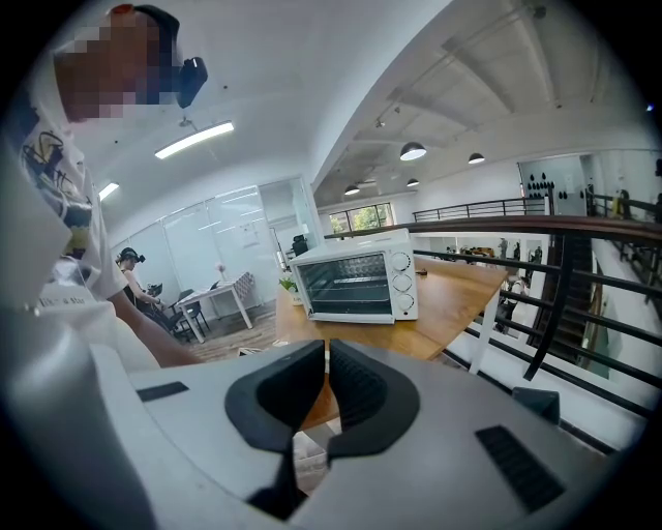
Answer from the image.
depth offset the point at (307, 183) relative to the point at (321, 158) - 0.8 m
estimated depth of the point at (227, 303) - 2.9 m
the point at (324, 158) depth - 2.3 m
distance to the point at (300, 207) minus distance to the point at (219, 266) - 1.1 m
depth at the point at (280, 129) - 2.7 m
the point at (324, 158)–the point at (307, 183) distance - 1.0 m
